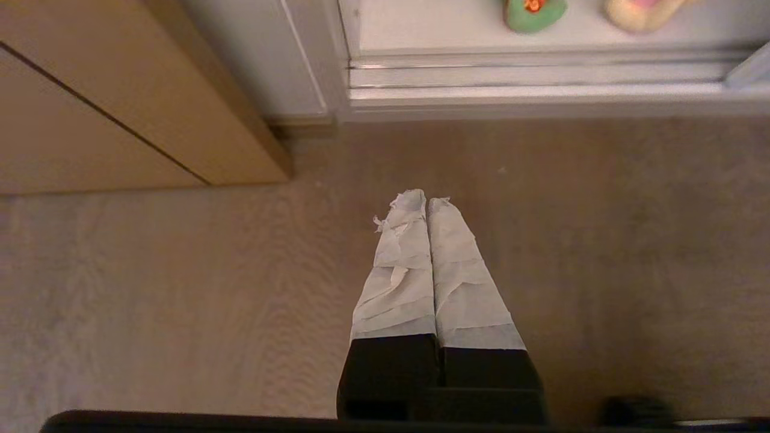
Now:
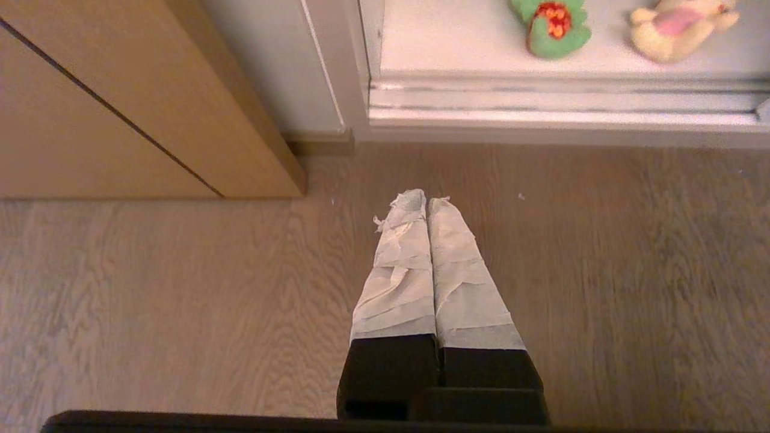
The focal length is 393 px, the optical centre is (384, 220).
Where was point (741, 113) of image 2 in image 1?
[711, 81]
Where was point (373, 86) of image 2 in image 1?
[353, 67]
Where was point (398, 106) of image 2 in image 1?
[379, 86]
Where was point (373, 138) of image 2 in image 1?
[355, 119]
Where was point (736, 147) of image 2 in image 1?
[706, 114]
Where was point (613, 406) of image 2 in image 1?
[592, 365]
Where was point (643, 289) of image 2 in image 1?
[619, 255]
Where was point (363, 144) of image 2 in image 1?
[345, 125]
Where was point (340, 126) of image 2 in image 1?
[322, 109]
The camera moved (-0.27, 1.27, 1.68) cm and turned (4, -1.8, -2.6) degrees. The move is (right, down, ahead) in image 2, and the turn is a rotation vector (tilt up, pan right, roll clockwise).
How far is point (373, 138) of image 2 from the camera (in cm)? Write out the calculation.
Match in image 1: (355, 119)
Lens distortion: small
With the camera's turn undone = (355, 119) rotated by (-4, 1.8, 2.6) degrees = (372, 147)
Parallax in y = 147 − 138 = 9 px, too small to triangulate
Depth ≈ 74.7 cm
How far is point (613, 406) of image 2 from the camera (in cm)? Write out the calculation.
Match in image 1: (592, 365)
Lens distortion: small
With the camera's turn undone = (592, 365) rotated by (-4, 1.8, 2.6) degrees = (607, 410)
Parallax in x = 607 − 613 = -6 px, too small to triangulate
Depth ≈ 59.7 cm
